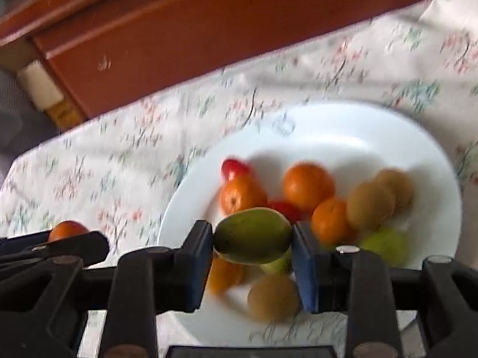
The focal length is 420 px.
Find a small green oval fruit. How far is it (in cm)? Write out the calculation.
Position in the image: (254, 235)
Endpoints: (252, 209), (252, 264)
Size in the image = 264 - 209 = 55 px
Real size ≈ 1.9 cm
Depth = focal length * real size / size in the image = 420 * 1.9 / 55 = 14.5 cm
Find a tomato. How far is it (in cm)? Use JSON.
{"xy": [231, 166], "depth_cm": 30.8}
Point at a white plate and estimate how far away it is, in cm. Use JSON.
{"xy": [357, 140], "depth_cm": 29.8}
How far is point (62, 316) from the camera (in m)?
0.067
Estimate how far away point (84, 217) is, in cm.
36.6
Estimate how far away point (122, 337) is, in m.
0.061
